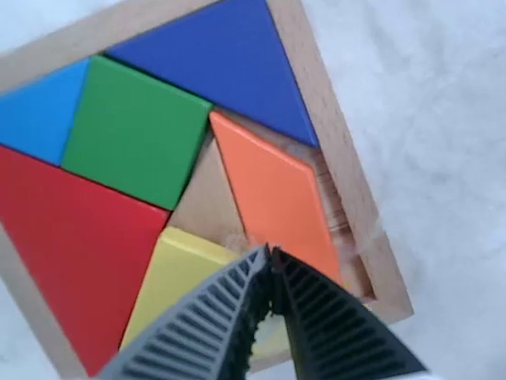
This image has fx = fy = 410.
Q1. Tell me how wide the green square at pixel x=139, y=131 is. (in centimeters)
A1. ~3.7 centimeters.

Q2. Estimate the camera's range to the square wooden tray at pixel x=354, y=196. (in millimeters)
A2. ~133 millimeters.

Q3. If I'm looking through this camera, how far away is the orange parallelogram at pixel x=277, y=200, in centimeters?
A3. ~13.0 centimeters.

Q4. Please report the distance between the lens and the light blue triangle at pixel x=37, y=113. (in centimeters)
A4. ~12.3 centimeters.

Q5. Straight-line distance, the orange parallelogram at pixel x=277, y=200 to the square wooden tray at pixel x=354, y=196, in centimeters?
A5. ~2.5 centimeters.

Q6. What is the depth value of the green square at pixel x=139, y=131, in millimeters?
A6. ~124 millimeters.

